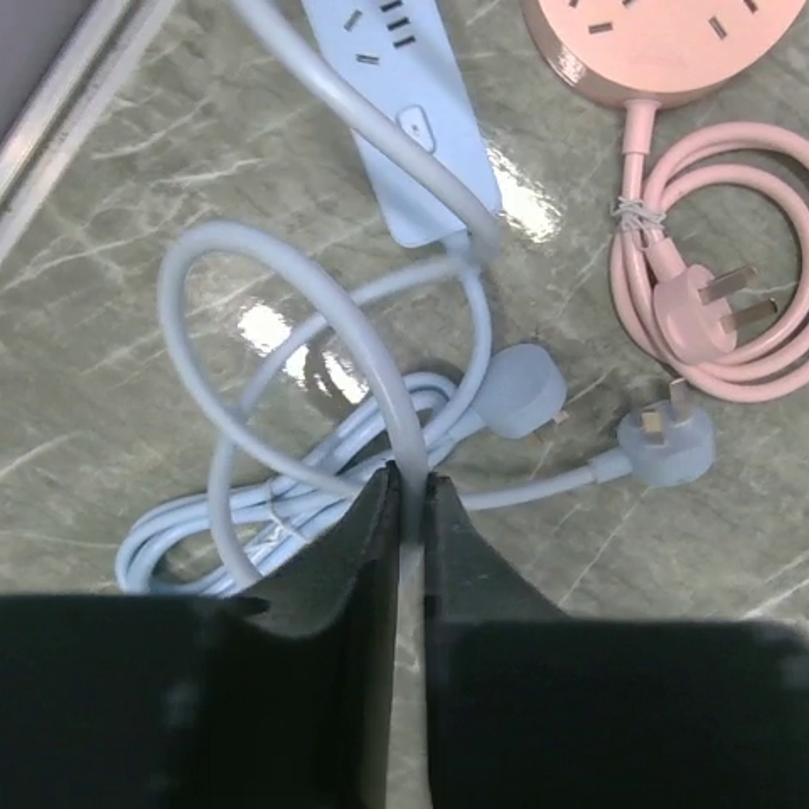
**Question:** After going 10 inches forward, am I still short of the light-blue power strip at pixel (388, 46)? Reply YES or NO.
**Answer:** NO

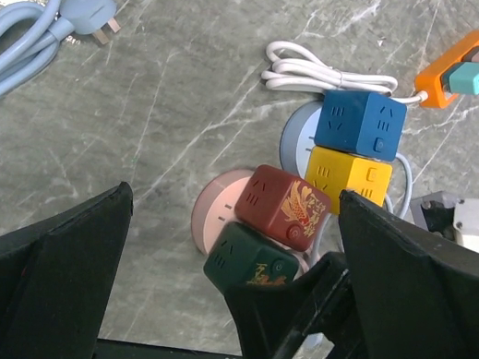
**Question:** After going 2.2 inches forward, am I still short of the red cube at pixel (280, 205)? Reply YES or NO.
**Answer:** YES

